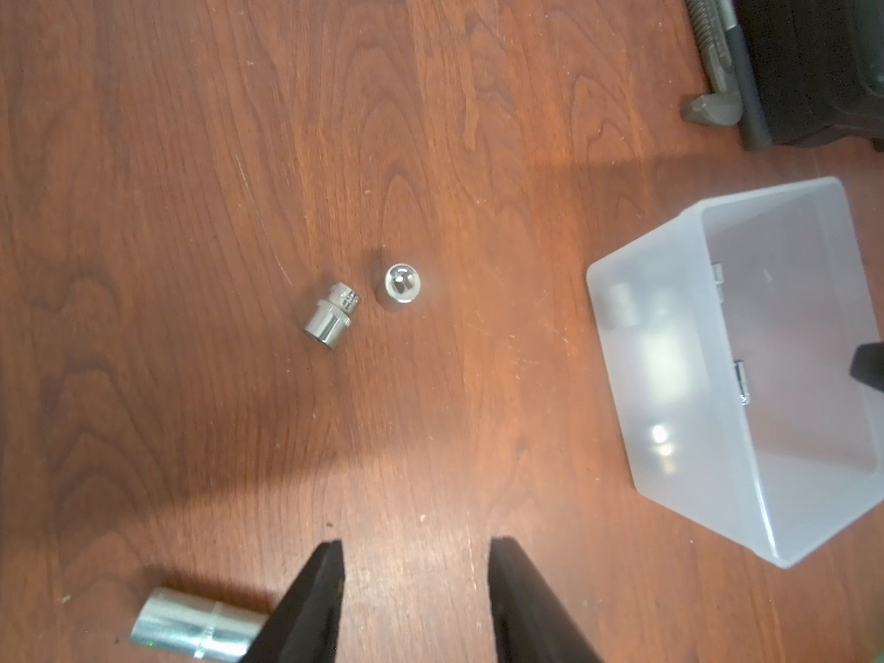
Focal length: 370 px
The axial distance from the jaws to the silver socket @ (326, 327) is 8.0 cm.
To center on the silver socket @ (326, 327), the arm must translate left.
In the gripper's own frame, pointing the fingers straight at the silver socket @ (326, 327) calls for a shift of 4.0 cm to the left and 2.1 cm up.
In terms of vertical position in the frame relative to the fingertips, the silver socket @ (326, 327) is further up.
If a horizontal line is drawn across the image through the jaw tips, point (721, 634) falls below it.
